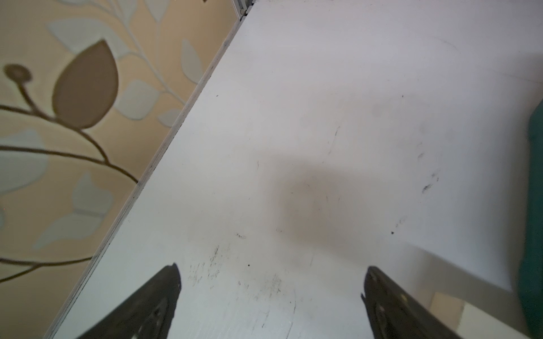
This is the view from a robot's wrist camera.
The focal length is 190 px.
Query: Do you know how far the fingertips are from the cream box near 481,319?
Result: 12.5 centimeters
